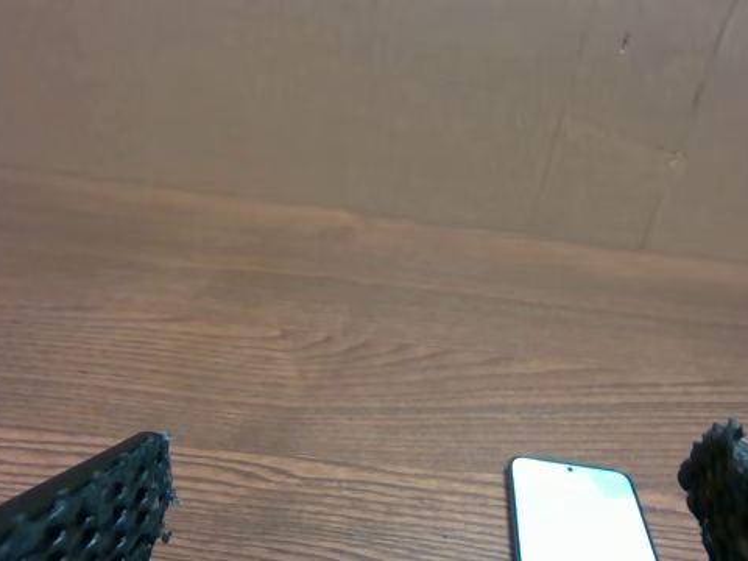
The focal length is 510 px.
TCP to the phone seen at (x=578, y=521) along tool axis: 4.8 in
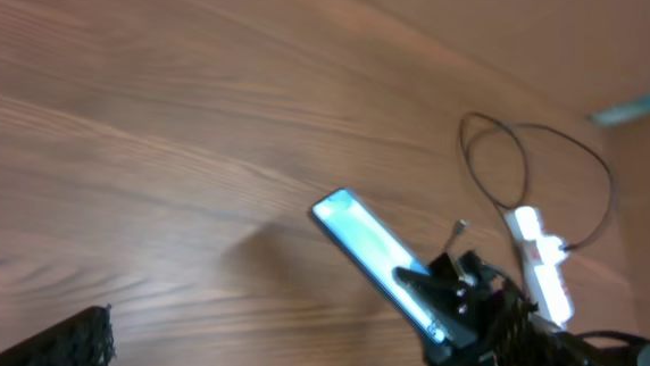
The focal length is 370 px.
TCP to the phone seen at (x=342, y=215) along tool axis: 8.8 in
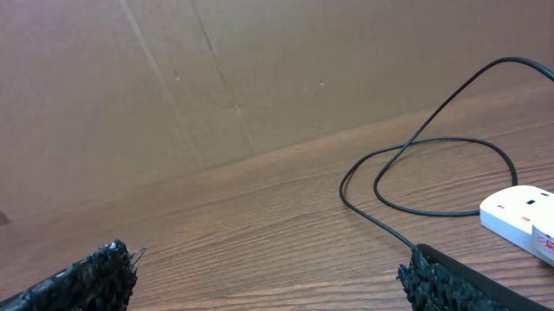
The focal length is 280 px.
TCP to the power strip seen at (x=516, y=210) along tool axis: 5.9 in
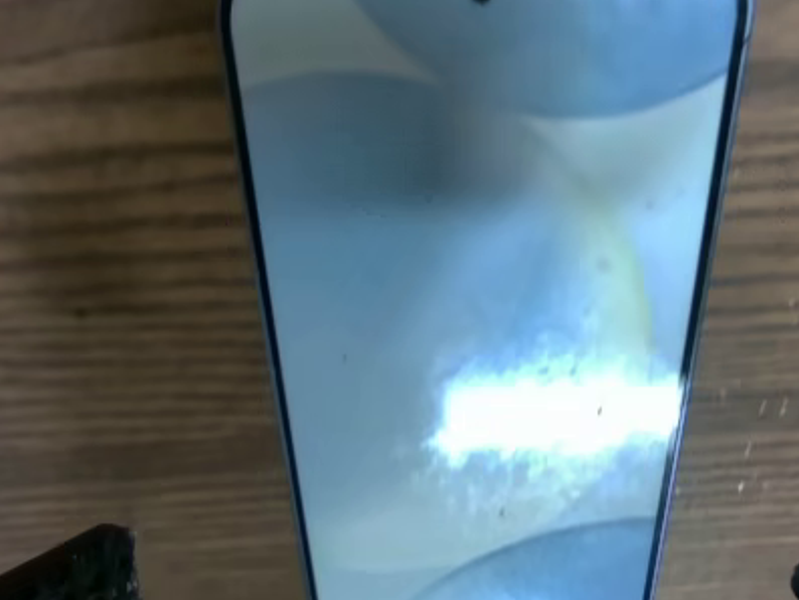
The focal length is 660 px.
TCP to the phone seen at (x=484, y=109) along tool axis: 1.1 in
